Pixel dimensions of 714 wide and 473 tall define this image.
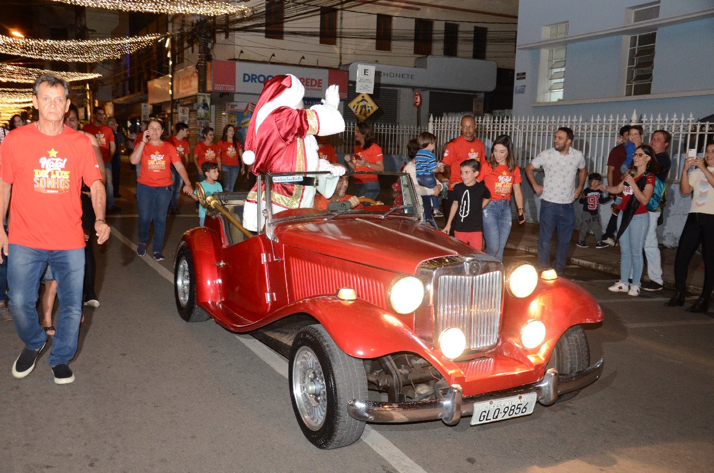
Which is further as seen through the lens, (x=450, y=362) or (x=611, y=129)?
(x=611, y=129)

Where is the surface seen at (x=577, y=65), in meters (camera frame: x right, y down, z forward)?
(5.66, -4.39, 16.17)

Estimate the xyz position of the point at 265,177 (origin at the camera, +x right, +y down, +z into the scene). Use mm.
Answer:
(-665, -429, 4598)

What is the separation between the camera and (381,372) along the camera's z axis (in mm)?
3729

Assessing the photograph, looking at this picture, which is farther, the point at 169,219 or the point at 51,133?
the point at 169,219

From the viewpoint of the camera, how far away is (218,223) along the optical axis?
5.71 m

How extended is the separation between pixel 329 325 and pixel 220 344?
88.0 inches

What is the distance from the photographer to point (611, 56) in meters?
15.3

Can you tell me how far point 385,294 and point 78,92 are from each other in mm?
52769

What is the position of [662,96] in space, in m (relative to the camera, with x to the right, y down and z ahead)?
(6.77, -3.10, 13.96)

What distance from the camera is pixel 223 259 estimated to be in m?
5.33

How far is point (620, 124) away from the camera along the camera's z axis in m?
11.9

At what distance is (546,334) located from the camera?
12.2 ft

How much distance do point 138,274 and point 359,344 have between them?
5.34 meters

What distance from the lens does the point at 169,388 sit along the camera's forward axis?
4.32 metres

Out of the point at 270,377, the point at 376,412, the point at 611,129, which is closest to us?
the point at 376,412

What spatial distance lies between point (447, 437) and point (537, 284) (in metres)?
1.15

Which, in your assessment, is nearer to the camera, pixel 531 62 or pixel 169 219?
pixel 169 219

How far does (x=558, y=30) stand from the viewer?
54.7 feet

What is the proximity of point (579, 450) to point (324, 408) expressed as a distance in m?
1.48

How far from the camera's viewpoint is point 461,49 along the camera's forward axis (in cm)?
3141

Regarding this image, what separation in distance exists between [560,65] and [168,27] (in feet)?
86.4

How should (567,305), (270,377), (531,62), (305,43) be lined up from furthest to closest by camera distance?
(305,43) → (531,62) → (270,377) → (567,305)
